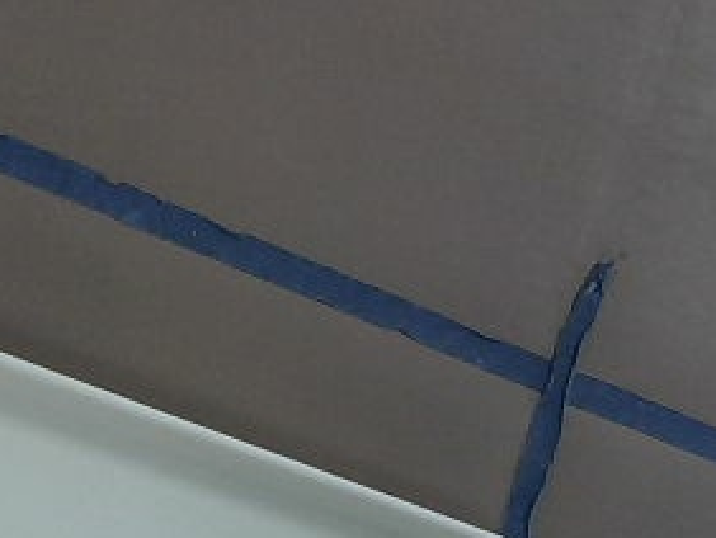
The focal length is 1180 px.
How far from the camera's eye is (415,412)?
31.9 centimetres

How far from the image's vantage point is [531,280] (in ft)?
1.102

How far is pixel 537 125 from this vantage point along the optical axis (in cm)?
34.7

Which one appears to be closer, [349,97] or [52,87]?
[52,87]

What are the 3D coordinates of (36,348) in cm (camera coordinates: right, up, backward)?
(-7.9, -2.0, -29.8)

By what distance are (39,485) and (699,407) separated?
0.184 metres

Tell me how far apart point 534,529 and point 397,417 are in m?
0.049

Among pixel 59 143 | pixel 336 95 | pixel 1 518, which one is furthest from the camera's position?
pixel 336 95

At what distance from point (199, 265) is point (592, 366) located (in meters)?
0.115

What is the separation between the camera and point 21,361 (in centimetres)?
28.9

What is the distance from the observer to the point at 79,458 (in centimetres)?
29.2

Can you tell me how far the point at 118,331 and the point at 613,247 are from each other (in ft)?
0.471

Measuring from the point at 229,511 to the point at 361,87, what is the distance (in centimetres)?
12.3

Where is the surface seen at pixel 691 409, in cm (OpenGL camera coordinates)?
(9.8, -4.1, -34.0)

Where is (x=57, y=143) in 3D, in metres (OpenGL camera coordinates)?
(-0.077, 0.032, -0.310)

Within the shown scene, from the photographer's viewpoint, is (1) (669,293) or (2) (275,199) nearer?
(2) (275,199)

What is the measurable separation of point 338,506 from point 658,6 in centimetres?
18.6

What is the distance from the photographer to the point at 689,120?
361 mm

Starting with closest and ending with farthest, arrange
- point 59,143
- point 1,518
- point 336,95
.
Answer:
point 1,518
point 59,143
point 336,95

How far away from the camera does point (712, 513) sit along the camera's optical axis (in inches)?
13.18

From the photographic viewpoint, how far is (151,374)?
30.4 centimetres

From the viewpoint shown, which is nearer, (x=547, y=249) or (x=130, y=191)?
(x=130, y=191)

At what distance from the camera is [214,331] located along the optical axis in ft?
1.017
